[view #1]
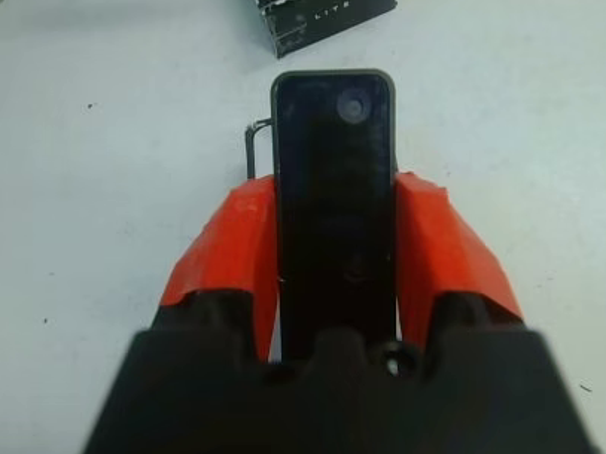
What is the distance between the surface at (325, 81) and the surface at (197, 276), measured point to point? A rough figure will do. 58 mm
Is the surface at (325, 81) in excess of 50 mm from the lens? yes
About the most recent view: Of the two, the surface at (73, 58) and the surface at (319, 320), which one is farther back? the surface at (73, 58)
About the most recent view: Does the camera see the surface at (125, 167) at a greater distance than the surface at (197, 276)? yes
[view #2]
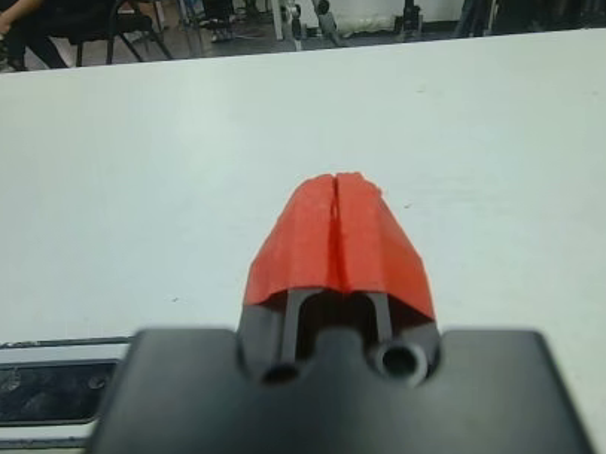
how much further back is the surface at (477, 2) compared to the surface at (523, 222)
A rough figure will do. 1884 mm
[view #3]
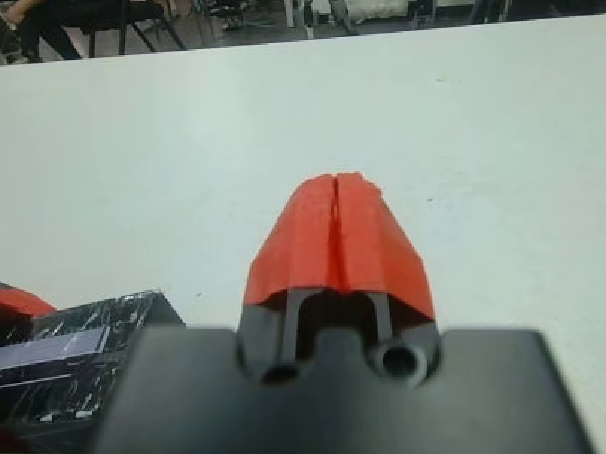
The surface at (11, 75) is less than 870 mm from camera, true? yes
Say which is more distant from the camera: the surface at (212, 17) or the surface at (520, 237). the surface at (212, 17)
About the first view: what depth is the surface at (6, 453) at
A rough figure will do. 152 mm
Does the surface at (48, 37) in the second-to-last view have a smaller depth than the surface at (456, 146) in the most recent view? no
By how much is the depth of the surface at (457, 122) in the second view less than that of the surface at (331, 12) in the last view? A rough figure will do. 2250 mm
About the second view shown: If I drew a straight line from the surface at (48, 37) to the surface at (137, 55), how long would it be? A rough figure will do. 495 mm
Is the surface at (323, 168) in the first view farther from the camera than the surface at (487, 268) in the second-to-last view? no
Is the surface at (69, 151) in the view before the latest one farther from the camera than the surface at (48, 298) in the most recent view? yes
